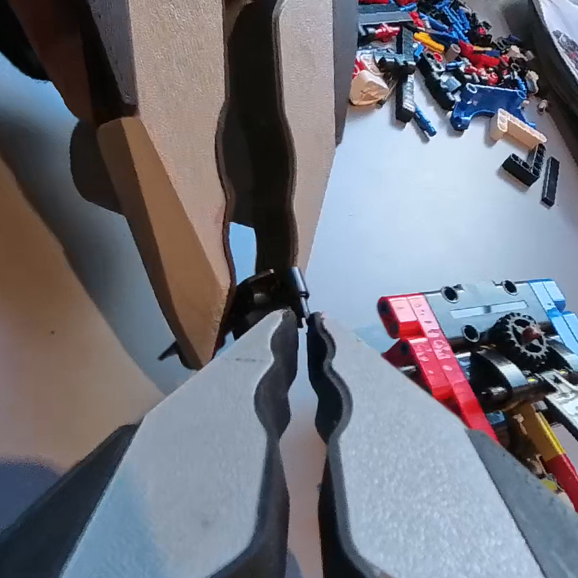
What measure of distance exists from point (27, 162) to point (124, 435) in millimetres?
155

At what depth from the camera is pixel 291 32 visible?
0.515ft

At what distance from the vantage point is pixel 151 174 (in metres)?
0.128

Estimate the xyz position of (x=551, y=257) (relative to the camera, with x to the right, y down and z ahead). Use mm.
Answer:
(153, -15, 319)

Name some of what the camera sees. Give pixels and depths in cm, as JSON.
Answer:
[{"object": "thin black pin", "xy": [297, 286], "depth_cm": 14.9}]

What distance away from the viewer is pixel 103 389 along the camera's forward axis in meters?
0.175

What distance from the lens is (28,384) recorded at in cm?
16.7

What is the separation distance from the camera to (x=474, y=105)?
365mm

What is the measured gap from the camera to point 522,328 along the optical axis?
0.186 m

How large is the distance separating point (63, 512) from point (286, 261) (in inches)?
3.82

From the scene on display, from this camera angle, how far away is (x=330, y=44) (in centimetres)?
16.8

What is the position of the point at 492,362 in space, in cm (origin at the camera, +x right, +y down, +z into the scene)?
(6.7, 2.5, 17.4)

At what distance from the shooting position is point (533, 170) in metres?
0.348
